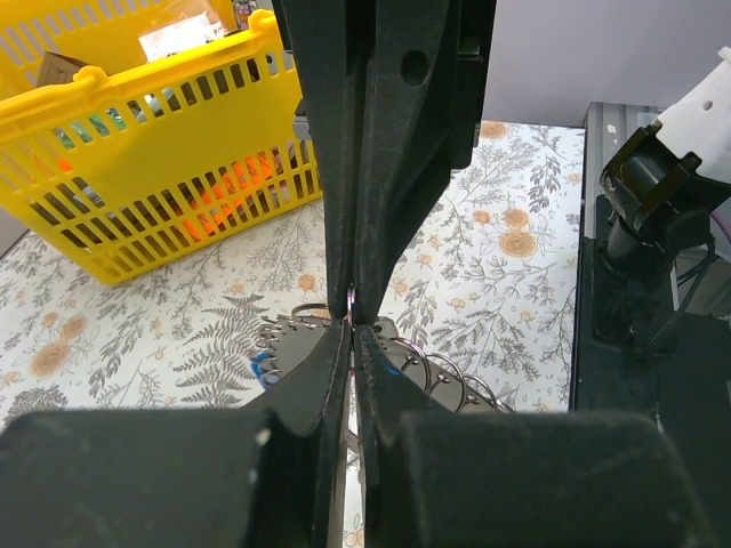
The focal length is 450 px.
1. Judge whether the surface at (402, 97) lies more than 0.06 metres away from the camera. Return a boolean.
True
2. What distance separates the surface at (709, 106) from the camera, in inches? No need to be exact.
About 13 inches.
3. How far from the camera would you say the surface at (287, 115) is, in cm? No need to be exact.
About 46 centimetres.
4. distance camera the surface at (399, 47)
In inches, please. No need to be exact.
About 5 inches.
